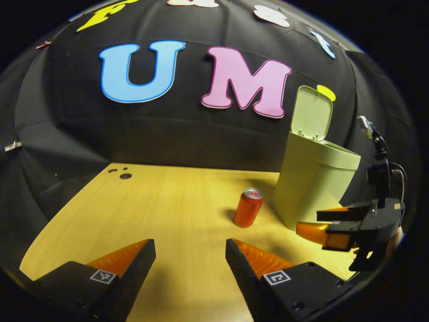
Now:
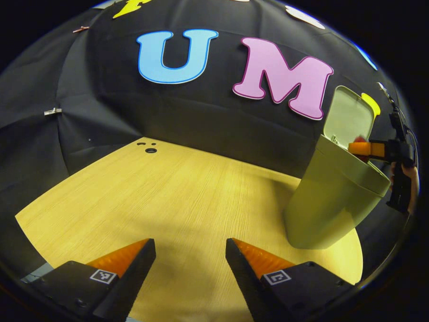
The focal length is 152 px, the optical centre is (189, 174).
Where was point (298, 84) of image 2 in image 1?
[261, 88]
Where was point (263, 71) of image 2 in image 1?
[229, 80]
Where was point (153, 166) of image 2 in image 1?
[136, 190]
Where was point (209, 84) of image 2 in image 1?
[177, 98]
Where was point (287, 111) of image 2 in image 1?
[253, 115]
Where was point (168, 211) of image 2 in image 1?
[175, 233]
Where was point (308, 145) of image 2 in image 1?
[275, 141]
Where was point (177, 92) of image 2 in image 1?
[144, 110]
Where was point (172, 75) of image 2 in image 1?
[139, 93]
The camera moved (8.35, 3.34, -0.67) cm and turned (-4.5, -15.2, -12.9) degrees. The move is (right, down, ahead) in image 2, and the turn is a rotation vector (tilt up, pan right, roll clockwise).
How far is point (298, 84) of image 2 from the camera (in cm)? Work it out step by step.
Same point in image 1: (261, 88)
Lens distortion: too large to triangulate
Depth ≈ 34.0 cm
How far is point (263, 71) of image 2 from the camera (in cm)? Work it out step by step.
Same point in image 1: (229, 80)
Lens distortion: too large to triangulate
Depth ≈ 36.2 cm
